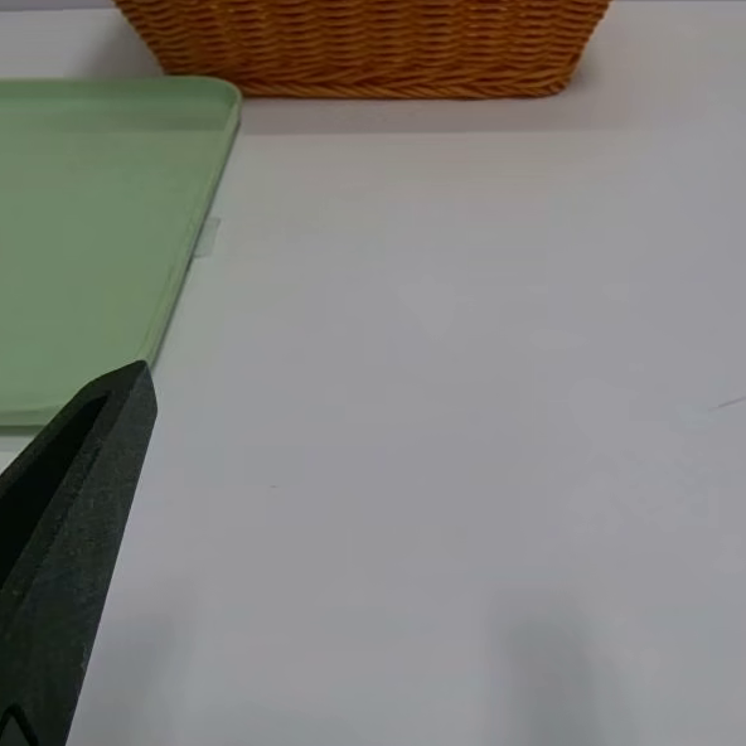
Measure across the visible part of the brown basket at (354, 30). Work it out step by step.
Real size ≈ 23.9 cm
Opposite edges: (136, 30), (592, 30)
Size in pixels = 592 - 136 = 456 px
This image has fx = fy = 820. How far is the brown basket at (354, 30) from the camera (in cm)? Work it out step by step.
Distance = focal length × real size / size in pixels = 820 × 23.9 / 456 = 43.0 cm
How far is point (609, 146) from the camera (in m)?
0.41
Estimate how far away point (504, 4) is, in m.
0.40
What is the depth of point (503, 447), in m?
0.26
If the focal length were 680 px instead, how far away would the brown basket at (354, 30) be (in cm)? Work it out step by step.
Distance = focal length × real size / size in pixels = 680 × 23.9 / 456 = 35.6 cm
